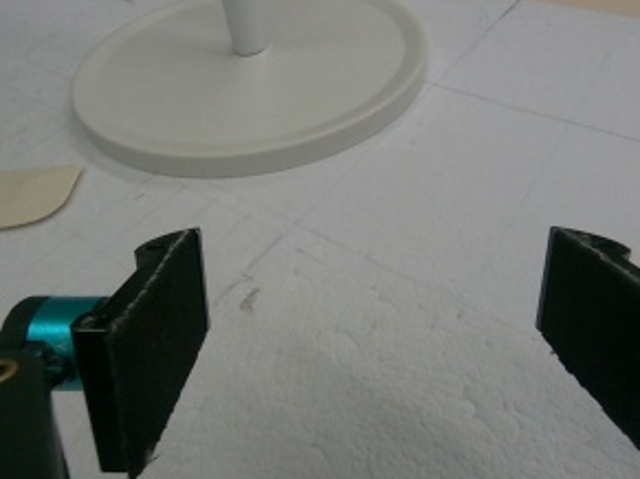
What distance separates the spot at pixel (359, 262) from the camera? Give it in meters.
0.181m.
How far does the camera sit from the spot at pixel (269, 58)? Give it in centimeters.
27.3cm.
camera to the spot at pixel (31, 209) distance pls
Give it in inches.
8.6in.
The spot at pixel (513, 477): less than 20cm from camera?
Yes.
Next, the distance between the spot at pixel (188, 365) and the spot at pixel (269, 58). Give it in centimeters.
22.2cm.
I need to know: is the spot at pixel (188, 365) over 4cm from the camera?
Yes.
